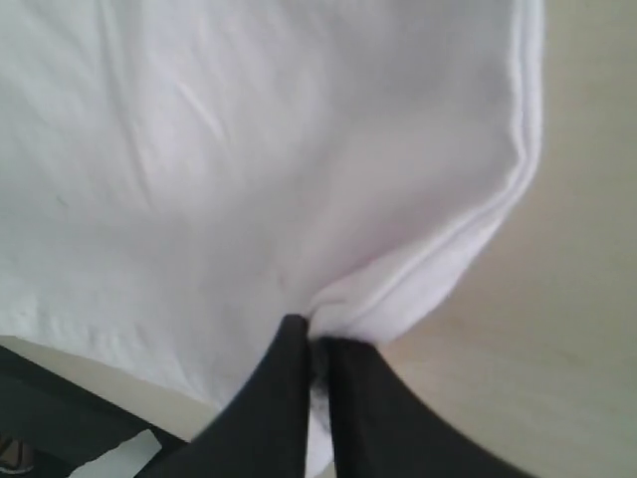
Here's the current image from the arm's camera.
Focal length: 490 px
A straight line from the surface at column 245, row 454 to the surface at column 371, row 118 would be 0.075 m long.
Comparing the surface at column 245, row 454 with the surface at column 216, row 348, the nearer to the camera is the surface at column 245, row 454.
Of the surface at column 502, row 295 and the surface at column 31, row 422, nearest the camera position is the surface at column 502, row 295.
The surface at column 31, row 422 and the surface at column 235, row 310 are 0.416 m apart.
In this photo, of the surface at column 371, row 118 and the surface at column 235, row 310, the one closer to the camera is the surface at column 371, row 118.
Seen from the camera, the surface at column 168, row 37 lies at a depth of 0.131 m.
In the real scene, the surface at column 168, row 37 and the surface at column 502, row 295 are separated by 0.107 m, point to point.
